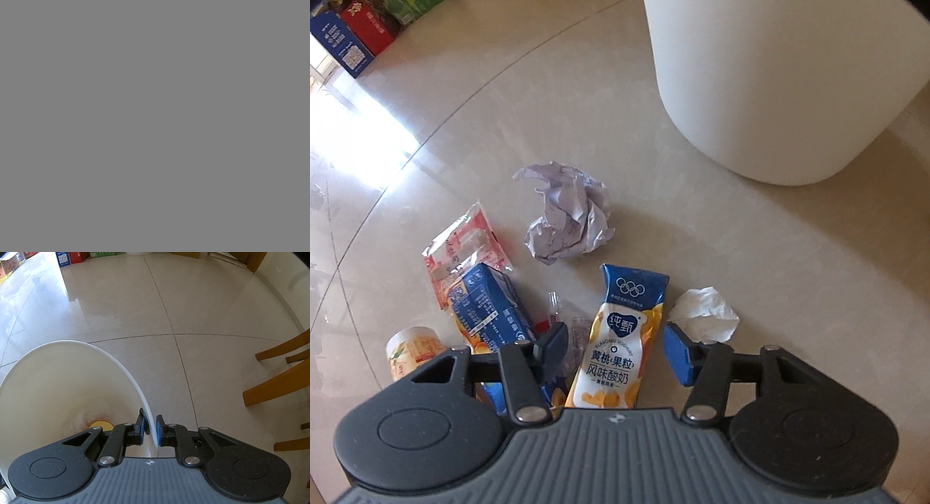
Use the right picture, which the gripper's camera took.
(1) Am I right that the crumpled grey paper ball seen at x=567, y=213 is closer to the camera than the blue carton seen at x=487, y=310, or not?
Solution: no
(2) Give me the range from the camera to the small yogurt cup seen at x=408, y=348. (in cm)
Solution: about 20 centimeters
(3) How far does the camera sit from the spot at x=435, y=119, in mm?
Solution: about 341 millimeters
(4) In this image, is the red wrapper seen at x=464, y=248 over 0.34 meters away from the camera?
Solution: no
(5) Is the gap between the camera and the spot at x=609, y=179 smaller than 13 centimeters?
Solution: no
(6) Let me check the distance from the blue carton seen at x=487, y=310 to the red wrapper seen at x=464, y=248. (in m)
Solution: about 0.08 meters
